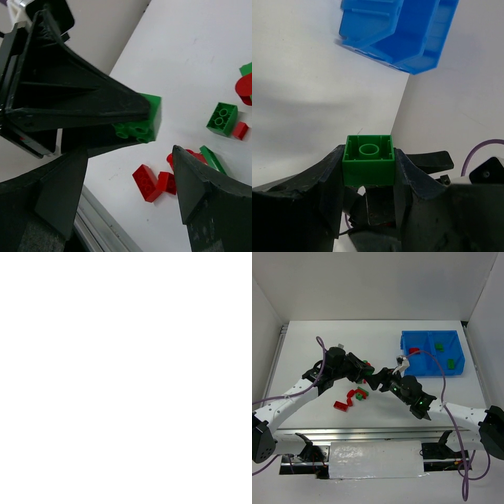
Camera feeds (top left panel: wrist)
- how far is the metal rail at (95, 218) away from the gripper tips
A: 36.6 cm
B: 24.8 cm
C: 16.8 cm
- A: 36.6 cm
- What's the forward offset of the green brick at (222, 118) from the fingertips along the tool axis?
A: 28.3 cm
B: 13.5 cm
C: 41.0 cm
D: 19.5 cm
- B: 13.5 cm
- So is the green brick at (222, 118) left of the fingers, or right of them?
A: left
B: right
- B: right
